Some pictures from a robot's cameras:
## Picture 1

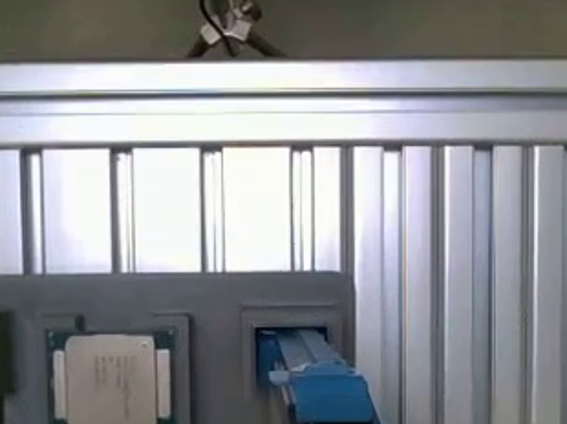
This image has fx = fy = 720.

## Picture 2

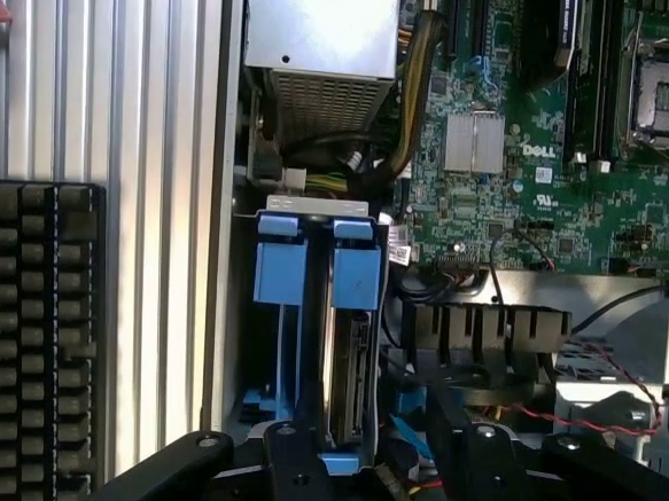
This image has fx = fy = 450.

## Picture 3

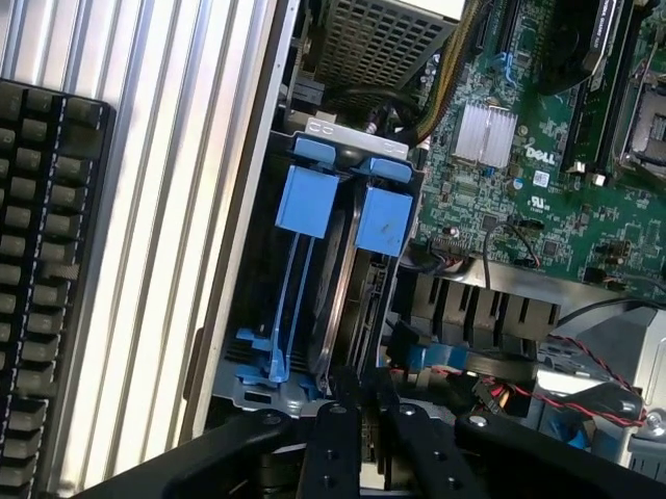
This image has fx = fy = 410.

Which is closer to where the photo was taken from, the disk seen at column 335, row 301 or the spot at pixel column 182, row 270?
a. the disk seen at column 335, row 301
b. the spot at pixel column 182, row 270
a.
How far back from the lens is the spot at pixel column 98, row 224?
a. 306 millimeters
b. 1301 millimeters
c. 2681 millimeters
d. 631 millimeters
a.
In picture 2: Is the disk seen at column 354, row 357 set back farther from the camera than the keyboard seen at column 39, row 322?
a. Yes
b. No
b.
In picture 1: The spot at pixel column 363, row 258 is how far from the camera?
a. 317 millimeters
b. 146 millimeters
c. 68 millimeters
a.
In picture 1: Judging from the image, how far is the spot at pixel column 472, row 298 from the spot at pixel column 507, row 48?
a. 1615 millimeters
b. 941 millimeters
b.
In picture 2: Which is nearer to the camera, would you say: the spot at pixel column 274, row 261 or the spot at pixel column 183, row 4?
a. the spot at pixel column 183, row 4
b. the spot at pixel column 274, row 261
b.
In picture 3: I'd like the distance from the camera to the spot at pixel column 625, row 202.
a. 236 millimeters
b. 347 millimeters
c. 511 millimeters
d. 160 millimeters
b.
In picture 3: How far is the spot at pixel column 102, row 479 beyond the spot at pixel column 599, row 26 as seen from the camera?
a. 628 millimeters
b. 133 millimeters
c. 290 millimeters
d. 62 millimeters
d.
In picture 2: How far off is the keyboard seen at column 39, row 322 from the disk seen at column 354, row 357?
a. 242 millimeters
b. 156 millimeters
a.
